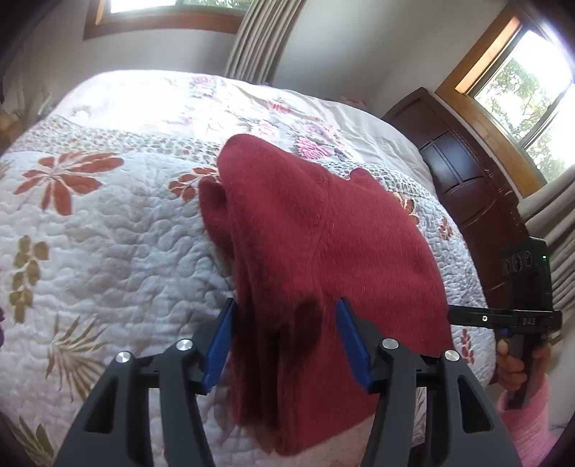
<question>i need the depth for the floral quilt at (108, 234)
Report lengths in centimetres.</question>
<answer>15.8 cm</answer>
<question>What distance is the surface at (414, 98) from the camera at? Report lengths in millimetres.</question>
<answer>1117 mm</answer>
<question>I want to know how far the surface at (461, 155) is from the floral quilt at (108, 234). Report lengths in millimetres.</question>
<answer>1421 mm</answer>
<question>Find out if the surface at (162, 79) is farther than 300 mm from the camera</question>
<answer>yes</answer>
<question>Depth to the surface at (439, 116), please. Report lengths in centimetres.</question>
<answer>97.4 cm</answer>
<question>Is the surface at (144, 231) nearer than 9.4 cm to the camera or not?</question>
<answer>no</answer>
